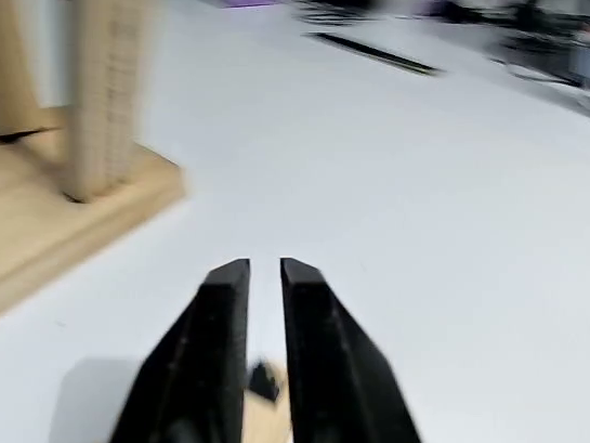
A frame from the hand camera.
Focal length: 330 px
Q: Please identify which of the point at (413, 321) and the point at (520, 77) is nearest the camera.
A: The point at (413, 321)
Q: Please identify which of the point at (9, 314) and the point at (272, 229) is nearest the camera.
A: The point at (9, 314)
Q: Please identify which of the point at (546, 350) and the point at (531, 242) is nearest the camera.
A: The point at (546, 350)
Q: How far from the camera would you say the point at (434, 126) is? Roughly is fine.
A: Roughly 38 cm
